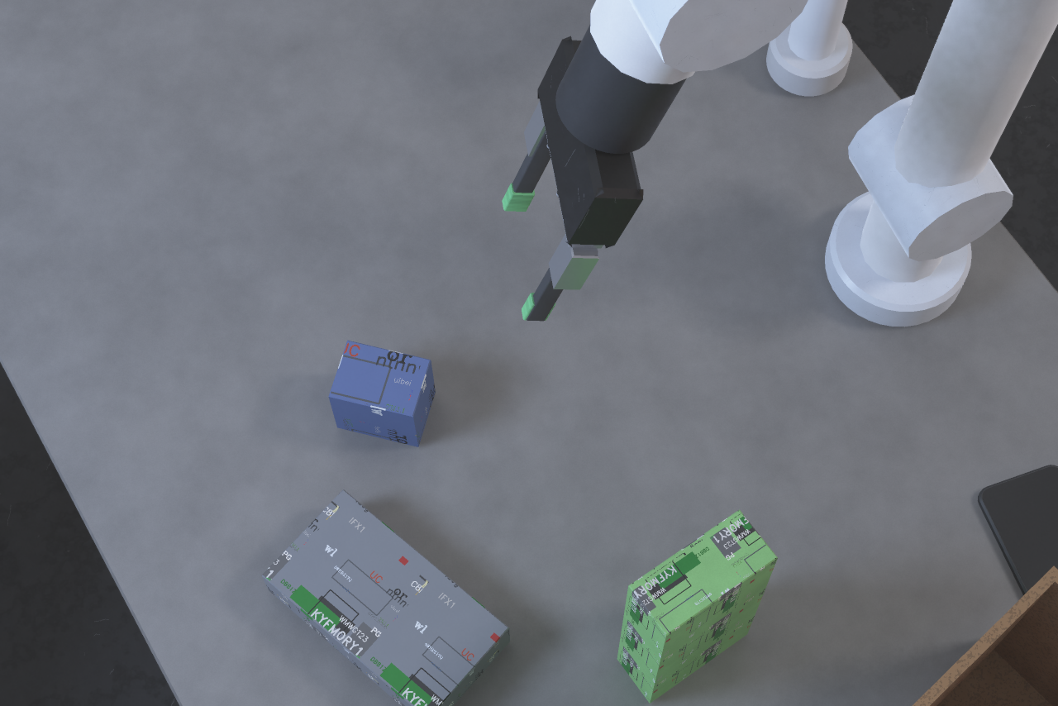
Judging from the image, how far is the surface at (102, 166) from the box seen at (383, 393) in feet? 1.1
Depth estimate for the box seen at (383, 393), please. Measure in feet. 4.2
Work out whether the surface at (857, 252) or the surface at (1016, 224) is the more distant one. surface at (1016, 224)
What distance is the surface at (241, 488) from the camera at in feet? 4.4
